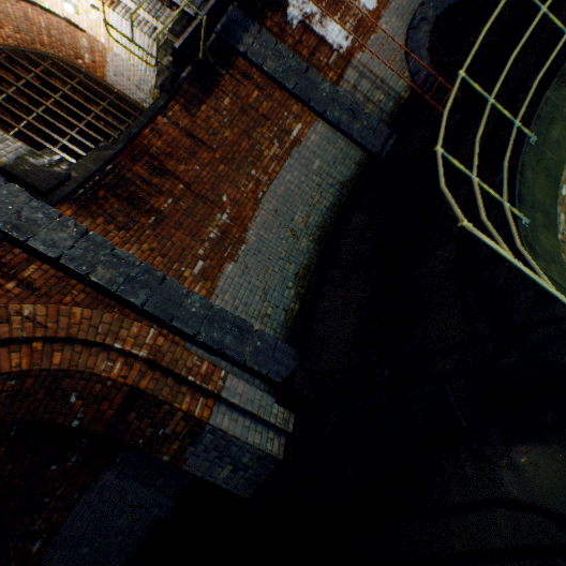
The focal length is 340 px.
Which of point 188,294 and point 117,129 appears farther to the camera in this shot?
point 117,129

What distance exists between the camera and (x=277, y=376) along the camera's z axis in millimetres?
4974

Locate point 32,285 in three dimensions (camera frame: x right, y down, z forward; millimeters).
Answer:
(-2942, 22, 4022)

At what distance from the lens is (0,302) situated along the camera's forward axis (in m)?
3.70

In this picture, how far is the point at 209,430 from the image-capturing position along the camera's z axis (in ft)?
14.2

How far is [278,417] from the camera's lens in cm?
468

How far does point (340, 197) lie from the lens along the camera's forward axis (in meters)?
7.32

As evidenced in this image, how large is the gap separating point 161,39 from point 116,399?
6535mm

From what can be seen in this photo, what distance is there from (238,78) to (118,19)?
7.99 ft

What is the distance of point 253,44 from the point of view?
6635mm

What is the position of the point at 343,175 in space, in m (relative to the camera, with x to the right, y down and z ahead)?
(1.32, -2.37, 7.39)

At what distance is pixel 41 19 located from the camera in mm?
7487

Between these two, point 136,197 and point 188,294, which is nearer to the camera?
point 188,294

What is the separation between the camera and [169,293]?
477 centimetres

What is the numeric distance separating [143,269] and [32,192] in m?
1.80

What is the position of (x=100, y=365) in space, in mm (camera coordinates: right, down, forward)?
(-2063, 914, 3910)

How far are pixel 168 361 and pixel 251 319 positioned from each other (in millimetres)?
1590

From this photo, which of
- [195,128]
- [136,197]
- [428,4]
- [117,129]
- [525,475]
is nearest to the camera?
[525,475]

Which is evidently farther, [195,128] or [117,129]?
[117,129]

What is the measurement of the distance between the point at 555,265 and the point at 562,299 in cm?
166

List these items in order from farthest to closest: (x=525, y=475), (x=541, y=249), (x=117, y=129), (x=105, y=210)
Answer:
(x=117, y=129)
(x=105, y=210)
(x=541, y=249)
(x=525, y=475)

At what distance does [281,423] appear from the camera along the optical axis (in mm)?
4646

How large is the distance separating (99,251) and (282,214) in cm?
340
